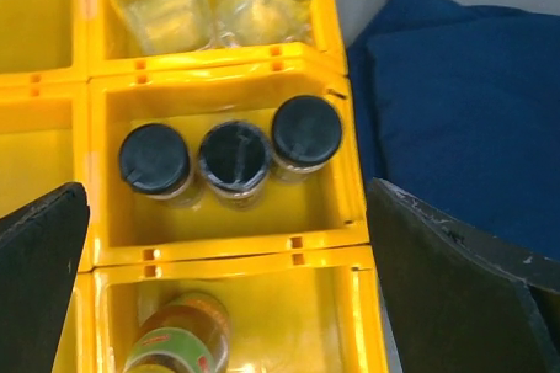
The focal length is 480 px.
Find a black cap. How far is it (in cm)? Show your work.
Pixel: (307, 123)
Endpoints: (272, 131), (342, 131)
Span in the image = 342 - 272 = 70 px
Real span: about 3.9 cm
Distance = focal length * real span / span in the image = 480 * 3.9 / 70 = 26.7 cm
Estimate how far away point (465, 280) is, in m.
0.085
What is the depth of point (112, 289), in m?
0.287
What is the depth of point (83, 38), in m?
0.321
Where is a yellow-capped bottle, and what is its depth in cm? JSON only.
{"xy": [175, 366], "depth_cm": 18.9}
